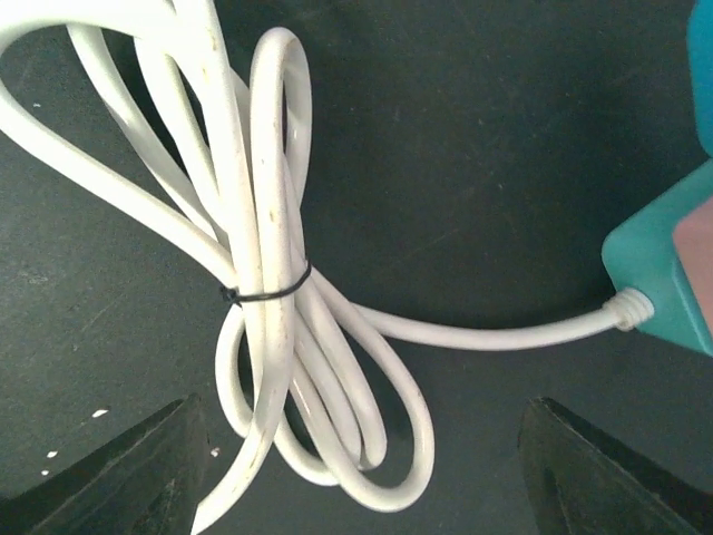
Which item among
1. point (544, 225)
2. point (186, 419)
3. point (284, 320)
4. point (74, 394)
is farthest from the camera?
point (544, 225)

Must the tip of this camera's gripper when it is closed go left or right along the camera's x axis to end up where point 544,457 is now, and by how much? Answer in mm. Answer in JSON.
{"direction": "right", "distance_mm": 34}

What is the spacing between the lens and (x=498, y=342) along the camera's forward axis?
15.9 cm

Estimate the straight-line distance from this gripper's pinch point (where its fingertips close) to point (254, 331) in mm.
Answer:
38

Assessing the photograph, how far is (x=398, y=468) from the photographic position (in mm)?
171

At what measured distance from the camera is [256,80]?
4.01 inches

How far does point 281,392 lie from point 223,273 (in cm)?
3.6

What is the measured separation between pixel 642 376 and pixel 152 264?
0.658ft

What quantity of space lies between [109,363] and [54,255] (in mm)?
39

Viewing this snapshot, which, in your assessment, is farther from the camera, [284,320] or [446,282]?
[446,282]

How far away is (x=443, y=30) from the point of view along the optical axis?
14.3 cm

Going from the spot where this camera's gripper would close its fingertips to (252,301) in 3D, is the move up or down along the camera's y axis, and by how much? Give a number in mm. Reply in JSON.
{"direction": "up", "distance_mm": 25}

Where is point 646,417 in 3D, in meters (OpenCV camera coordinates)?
(0.130, 0.066, 0.191)

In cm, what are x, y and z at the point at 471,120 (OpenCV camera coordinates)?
(4.2, -5.1, 15.1)

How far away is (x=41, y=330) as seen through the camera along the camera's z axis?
137 millimetres

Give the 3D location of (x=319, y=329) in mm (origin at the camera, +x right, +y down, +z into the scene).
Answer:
(-9, 17, 123)

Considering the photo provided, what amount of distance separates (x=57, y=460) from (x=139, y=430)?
102 mm

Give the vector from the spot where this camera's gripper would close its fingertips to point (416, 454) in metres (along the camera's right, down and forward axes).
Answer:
(0.020, 0.032, 0.058)

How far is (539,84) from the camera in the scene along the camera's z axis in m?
0.153

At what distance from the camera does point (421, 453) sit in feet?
0.500

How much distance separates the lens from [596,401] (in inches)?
7.23

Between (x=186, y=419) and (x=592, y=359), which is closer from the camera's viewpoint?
(x=186, y=419)

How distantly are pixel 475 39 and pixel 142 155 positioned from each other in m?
0.113

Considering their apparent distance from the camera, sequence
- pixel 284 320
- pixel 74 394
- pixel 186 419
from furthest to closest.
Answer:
pixel 74 394
pixel 284 320
pixel 186 419

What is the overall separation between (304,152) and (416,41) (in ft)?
0.176

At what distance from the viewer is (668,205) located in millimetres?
160

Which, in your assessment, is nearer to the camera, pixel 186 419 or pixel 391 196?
pixel 186 419
